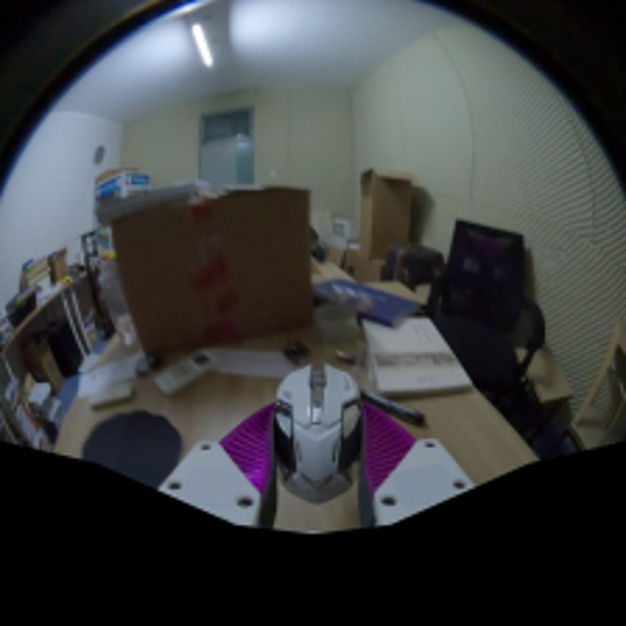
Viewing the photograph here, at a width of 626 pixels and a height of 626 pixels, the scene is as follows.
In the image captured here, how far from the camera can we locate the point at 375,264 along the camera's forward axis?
6.815 feet

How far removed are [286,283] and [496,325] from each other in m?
1.196

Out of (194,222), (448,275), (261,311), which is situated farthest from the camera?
(448,275)

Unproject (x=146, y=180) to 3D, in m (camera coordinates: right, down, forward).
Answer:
(-2.581, -2.048, 2.666)

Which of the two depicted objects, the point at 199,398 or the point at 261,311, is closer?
the point at 199,398

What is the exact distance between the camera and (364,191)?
2.104 m

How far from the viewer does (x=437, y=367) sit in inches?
15.51

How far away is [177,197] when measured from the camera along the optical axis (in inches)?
15.33

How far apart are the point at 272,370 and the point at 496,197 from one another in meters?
1.646

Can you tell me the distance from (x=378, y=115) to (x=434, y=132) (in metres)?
1.231

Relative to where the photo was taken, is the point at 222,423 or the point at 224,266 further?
the point at 224,266

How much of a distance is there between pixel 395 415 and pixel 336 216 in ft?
12.296

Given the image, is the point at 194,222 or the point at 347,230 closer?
the point at 194,222

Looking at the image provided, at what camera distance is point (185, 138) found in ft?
8.762

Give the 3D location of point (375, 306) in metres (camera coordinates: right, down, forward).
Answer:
(0.158, -0.016, 0.606)

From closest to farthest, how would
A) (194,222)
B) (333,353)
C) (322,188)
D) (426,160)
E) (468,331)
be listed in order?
(194,222) < (333,353) < (468,331) < (426,160) < (322,188)

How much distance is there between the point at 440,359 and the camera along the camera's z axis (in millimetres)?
415

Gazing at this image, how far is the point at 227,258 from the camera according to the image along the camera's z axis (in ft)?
1.452

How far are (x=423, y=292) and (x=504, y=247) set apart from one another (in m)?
0.718

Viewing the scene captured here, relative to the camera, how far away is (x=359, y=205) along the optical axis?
11.949 ft

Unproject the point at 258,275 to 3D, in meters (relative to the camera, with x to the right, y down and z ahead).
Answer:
(-0.110, -0.075, 0.481)

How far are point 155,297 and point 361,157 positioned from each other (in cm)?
354.7

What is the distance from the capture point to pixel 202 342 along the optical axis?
1.629 ft
